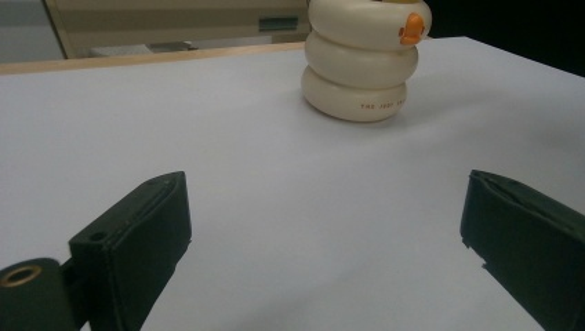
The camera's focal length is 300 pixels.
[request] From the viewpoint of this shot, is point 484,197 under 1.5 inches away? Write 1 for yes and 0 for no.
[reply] 0
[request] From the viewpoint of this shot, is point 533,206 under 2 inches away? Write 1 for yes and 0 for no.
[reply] 0
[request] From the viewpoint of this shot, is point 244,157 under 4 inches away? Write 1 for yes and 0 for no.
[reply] 0
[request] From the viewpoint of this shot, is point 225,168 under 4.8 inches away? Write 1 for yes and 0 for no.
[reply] 0
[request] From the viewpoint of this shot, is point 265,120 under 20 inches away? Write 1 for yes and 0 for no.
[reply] 1
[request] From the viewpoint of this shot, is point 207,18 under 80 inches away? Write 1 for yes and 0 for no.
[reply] 1
